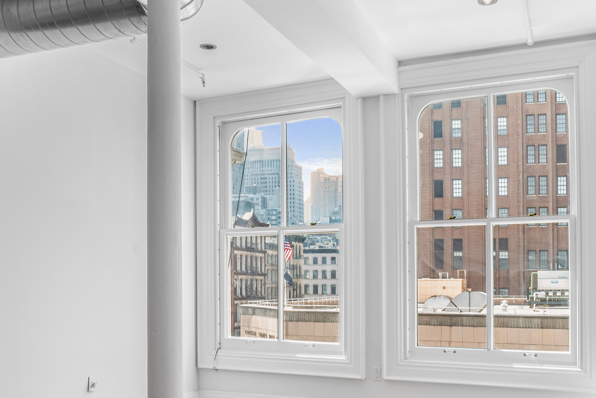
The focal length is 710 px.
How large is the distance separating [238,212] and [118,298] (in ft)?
5.24

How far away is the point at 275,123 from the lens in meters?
6.78

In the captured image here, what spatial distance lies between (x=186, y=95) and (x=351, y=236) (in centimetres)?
210

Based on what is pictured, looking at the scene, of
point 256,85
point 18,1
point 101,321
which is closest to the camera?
point 18,1

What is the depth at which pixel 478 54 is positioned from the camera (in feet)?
18.8

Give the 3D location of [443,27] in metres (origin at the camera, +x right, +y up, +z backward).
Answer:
(1.05, 1.22, -5.21)

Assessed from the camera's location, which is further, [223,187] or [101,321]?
[223,187]

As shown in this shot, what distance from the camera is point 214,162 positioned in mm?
6891

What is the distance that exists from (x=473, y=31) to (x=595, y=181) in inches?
56.1

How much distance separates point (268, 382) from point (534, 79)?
3434 millimetres

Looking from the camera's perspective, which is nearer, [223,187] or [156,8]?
[156,8]

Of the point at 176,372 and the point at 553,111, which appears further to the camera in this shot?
the point at 553,111

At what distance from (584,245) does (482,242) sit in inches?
31.2

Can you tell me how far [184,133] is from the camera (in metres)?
7.00

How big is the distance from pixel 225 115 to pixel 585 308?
3.67 metres

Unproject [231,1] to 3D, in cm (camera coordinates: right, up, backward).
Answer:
(-42, 125, -472)

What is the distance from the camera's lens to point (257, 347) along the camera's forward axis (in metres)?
6.57

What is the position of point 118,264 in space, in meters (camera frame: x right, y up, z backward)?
(-1.44, -0.54, -5.76)

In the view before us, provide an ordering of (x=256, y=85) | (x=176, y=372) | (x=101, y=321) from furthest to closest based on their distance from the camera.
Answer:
(x=256, y=85) > (x=101, y=321) > (x=176, y=372)

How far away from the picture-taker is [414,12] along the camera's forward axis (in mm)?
4938

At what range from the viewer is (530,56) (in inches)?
218

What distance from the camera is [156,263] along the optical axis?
2812mm

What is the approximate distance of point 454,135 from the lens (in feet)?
19.4
